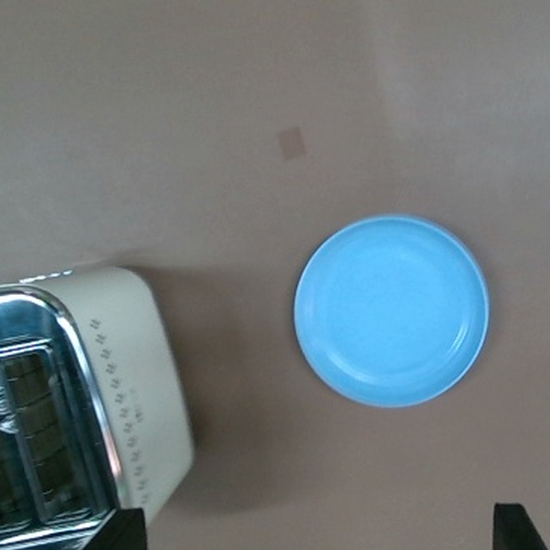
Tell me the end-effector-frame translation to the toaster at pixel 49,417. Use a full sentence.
In the end effector's own frame, reaching the toaster at pixel 49,417 takes a move of 25.0 cm to the left, 6.6 cm down and 31.4 cm forward.

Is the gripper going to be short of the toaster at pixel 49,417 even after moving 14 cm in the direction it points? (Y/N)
Y

